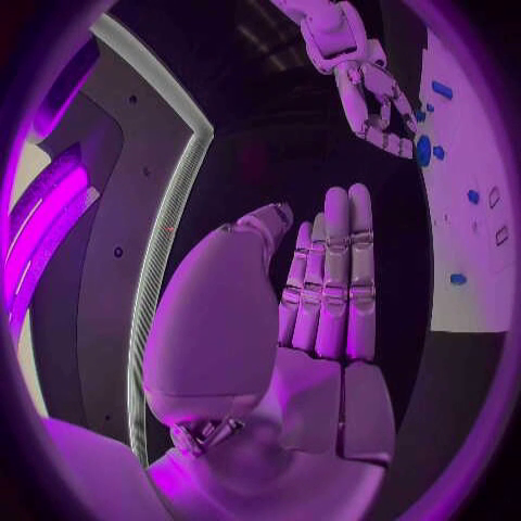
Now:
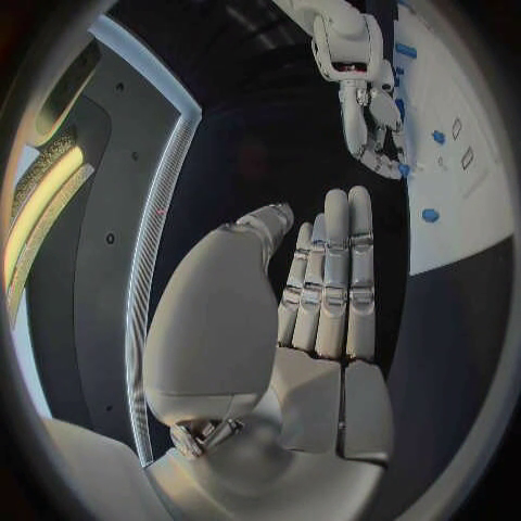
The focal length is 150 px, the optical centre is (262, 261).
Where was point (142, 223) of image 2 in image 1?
[151, 239]
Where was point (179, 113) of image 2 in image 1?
[192, 131]
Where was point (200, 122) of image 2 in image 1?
[212, 141]
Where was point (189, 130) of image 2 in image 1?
[201, 149]
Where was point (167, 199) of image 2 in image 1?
[177, 216]
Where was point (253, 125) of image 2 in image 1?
[265, 148]
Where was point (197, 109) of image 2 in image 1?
[209, 128]
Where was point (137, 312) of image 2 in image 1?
[142, 328]
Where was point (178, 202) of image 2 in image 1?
[188, 221]
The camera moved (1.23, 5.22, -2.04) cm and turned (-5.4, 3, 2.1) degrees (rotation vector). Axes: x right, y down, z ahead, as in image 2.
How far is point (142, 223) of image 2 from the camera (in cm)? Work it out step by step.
Same point in image 1: (151, 239)
Lens distortion: too large to triangulate
Depth ≈ 107.9 cm
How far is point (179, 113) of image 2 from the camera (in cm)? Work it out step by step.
Same point in image 1: (192, 131)
Lens distortion: too large to triangulate
Depth ≈ 118.2 cm
